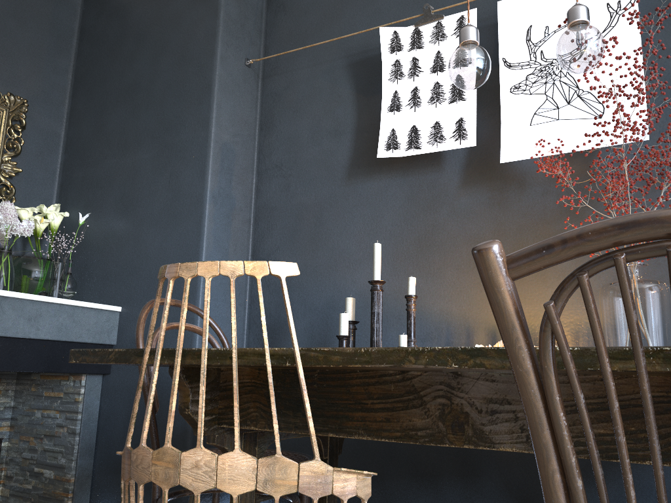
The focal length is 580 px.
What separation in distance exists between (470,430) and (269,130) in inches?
81.0

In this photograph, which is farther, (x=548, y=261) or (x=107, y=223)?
(x=107, y=223)

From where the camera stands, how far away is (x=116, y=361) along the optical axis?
46.0 inches

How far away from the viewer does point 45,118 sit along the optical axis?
10.1 feet

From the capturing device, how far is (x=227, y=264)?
87cm

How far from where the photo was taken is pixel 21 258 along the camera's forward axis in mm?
2628

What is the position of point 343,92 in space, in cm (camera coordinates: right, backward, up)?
(3, -258, 75)

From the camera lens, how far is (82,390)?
2522mm

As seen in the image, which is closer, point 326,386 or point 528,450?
point 528,450

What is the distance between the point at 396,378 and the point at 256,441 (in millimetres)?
504

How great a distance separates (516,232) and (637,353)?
162cm

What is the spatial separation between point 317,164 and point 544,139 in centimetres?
101

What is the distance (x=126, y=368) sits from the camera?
2.55 metres

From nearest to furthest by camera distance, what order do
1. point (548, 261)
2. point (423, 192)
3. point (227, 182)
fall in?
point (548, 261)
point (423, 192)
point (227, 182)

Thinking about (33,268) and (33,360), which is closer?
(33,360)

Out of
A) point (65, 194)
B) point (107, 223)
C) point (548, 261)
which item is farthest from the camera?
point (65, 194)

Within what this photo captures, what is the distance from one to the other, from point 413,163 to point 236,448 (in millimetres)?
1703

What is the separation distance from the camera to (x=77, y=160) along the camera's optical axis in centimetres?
304

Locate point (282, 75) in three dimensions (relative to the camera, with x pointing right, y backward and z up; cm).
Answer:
(-25, -279, 89)

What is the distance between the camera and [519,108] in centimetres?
204

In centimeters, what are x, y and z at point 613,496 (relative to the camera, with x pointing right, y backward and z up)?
(84, -175, -71)

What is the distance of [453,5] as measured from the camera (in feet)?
7.35

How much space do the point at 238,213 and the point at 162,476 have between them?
6.17 ft
